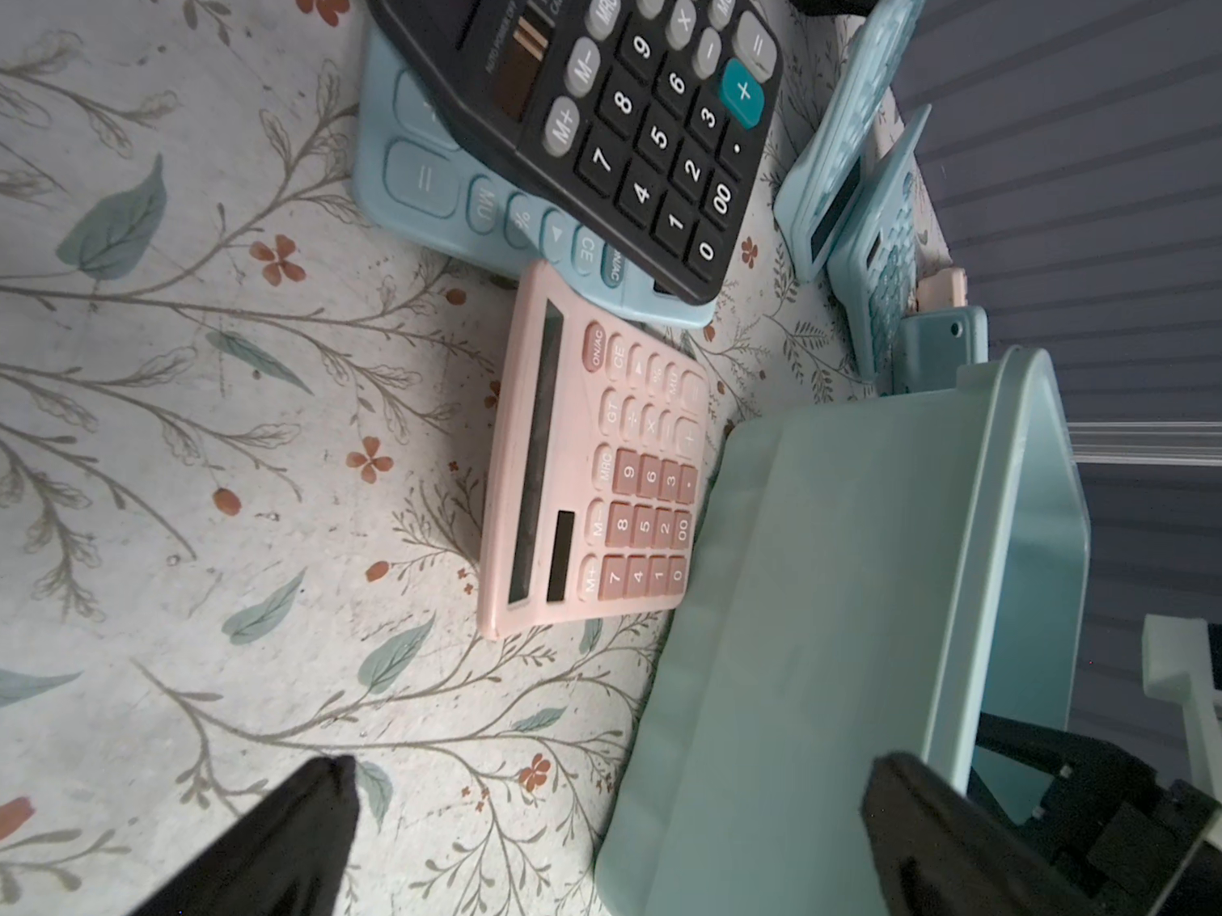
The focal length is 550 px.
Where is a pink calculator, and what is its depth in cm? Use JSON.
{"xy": [601, 415], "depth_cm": 22.2}
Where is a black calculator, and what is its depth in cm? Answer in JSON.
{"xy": [606, 95], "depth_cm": 18.0}
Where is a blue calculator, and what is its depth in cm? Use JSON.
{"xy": [429, 193], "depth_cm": 17.7}
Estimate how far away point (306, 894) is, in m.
0.083
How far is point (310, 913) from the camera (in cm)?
8.4
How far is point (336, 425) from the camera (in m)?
0.177
